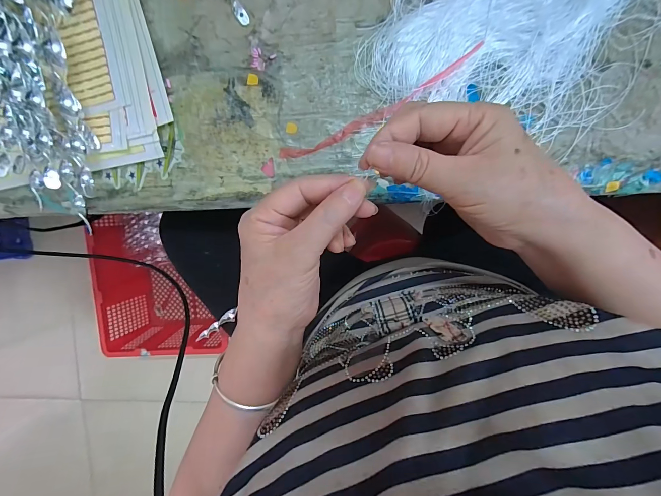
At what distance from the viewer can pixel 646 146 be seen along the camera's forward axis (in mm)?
296

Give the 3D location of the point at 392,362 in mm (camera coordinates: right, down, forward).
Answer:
(39, 72, 197)

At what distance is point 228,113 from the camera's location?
0.33m

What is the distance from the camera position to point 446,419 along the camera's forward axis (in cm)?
16.7

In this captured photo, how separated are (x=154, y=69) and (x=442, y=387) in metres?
0.39

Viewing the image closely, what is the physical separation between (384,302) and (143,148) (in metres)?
0.29

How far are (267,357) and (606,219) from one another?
220mm

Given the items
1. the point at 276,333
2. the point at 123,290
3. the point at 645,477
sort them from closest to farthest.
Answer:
the point at 645,477 < the point at 276,333 < the point at 123,290

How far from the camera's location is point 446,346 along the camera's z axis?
7.70 inches

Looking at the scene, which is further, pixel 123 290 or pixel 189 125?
pixel 123 290

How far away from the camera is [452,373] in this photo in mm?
182

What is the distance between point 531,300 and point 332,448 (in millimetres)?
153

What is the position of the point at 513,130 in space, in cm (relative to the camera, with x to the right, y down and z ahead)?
(10.0, -6.4, 17.1)

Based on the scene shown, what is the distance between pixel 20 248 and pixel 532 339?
56.91 inches

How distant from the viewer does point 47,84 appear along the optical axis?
294mm

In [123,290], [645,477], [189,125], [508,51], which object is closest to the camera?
[645,477]

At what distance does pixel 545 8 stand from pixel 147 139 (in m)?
0.40

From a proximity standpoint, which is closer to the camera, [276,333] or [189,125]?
[276,333]

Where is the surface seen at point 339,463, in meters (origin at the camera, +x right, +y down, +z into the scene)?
(0.005, 0.111, 0.162)

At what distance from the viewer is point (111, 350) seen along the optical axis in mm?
883

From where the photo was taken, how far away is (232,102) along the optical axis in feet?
1.06

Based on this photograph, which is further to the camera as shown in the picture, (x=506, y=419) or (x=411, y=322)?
(x=411, y=322)

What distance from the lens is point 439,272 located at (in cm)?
30.2
